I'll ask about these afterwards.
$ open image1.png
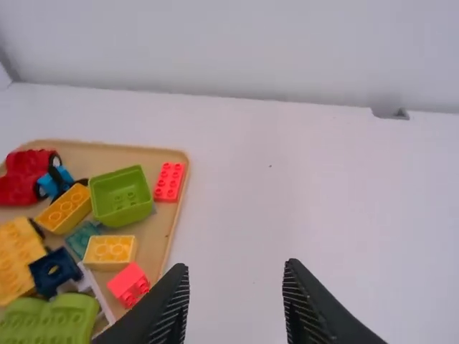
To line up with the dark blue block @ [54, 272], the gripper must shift left.
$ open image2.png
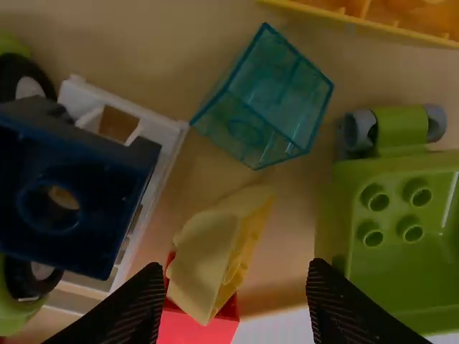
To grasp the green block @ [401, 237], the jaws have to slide right.
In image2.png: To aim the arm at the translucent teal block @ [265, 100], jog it 1 centimeter to the right and 6 centimeters up.
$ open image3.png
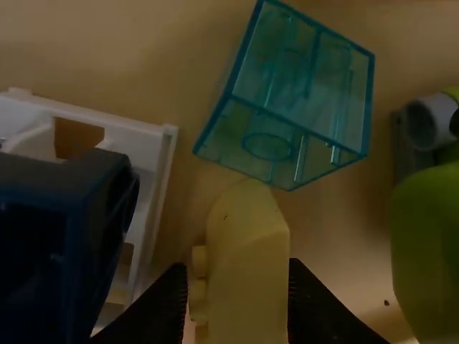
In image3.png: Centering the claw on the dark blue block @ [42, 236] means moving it 3 centimeters to the left and 5 centimeters up.
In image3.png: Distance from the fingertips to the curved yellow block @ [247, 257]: 3 centimeters.
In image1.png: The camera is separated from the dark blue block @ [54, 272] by 26 centimeters.
